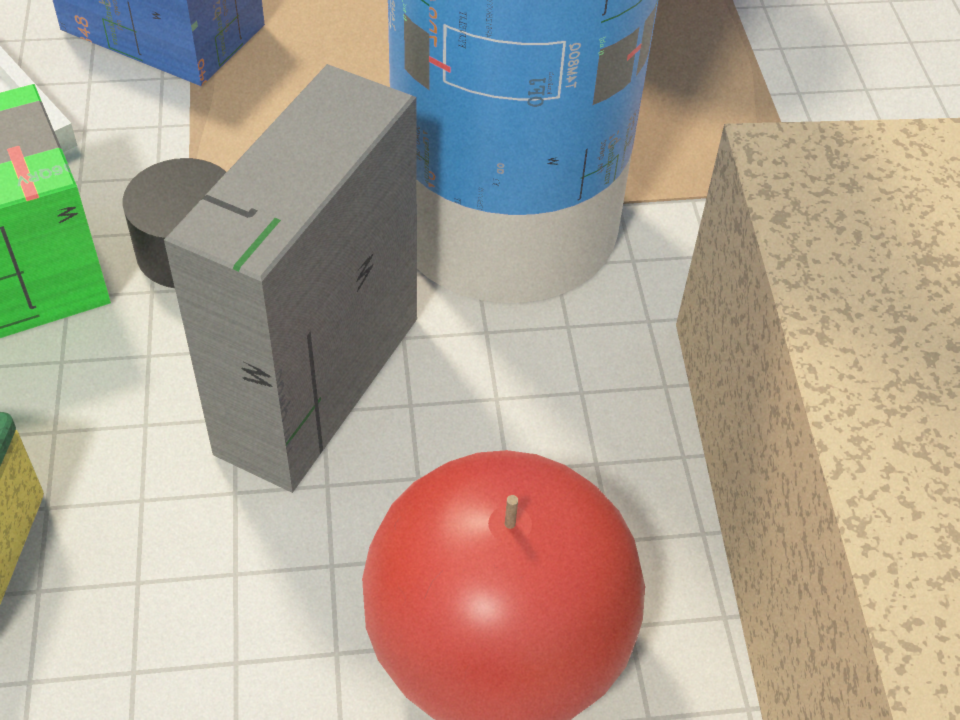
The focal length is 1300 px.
1. If I'm looking through this camera, how far away is the box at (x=301, y=273)?
1: 0.316 m
2: 0.175 m
1
2. Can you estimate how far the box at (x=301, y=273) is from the surface at (x=782, y=367)?
1: 0.210 m
2: 0.117 m
3: 0.378 m
2
3. distance from the surface at (x=254, y=115) to the surface at (x=492, y=478)?
1: 0.216 m
2: 0.494 m
3: 0.746 m
4: 0.327 m
1
4. how far away is the surface at (x=640, y=69) from the camera in this shot
1: 0.638 m
2: 1.110 m
3: 0.367 m
4: 0.211 m
3
